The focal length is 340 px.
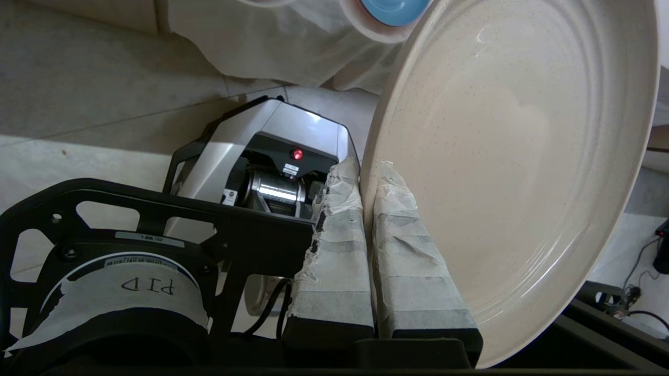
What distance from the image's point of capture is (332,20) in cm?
63.1

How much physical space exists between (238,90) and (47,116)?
48.3 cm

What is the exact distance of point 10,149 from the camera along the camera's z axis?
2.701 ft

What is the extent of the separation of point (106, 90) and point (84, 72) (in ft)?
0.191

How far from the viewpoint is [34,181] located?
2.810 ft

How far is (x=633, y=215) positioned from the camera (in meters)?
2.313

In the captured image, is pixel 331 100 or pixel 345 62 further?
pixel 331 100

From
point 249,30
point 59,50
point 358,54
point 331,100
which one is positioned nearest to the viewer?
point 249,30

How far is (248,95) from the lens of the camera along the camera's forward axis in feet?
3.481

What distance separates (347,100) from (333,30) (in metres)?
0.574

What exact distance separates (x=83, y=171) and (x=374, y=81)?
2.623ft

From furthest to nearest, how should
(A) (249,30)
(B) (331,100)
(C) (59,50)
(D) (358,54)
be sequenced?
(B) (331,100) > (C) (59,50) > (D) (358,54) > (A) (249,30)

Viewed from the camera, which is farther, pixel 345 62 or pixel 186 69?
pixel 186 69

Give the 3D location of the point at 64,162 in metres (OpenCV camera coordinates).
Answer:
(-0.708, -0.079, 0.875)

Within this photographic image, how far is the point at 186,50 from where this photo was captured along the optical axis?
37.59 inches

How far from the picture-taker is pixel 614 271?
2.353 m

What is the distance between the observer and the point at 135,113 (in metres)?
0.927

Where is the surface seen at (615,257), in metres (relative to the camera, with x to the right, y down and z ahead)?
(1.907, 0.443, 2.315)

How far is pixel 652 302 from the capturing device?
263.7 centimetres

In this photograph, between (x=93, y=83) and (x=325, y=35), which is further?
(x=93, y=83)

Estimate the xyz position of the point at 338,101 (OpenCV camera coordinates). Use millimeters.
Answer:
(7, -324, 1200)

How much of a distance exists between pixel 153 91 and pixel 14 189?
1.362ft

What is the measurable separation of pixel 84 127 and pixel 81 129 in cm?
1.0
